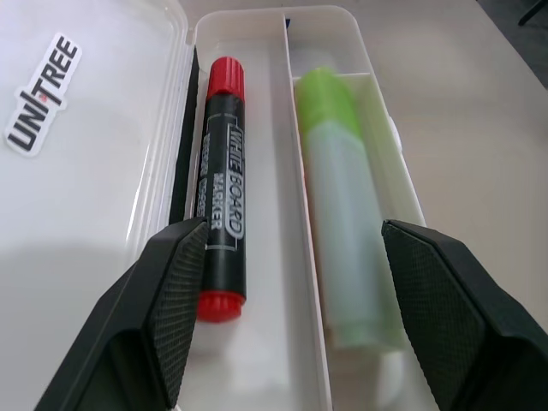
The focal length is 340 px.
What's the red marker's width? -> 1.6 cm.
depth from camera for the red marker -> 11.5 cm.
